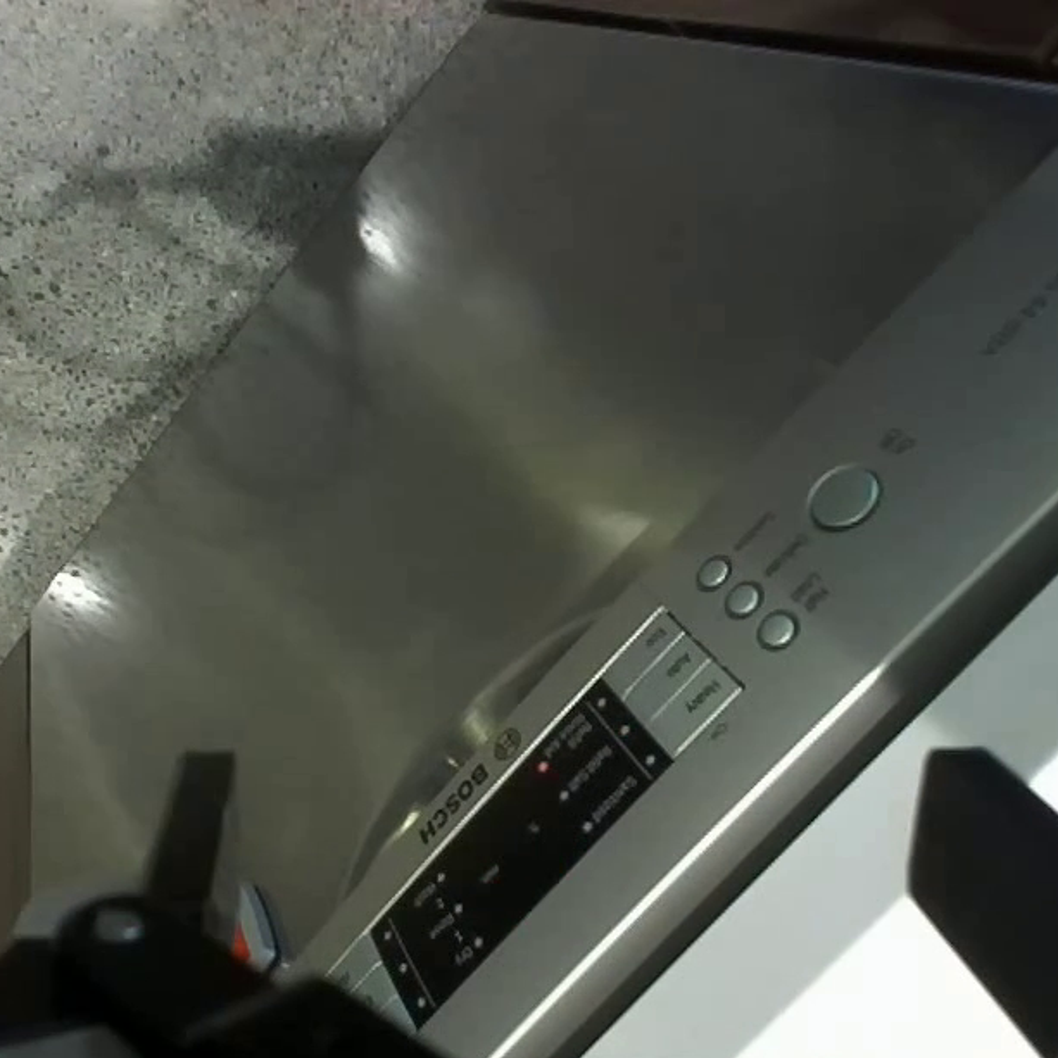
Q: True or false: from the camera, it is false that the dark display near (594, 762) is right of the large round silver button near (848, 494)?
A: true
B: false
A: A: true
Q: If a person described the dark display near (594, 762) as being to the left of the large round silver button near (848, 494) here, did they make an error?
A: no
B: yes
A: A: no
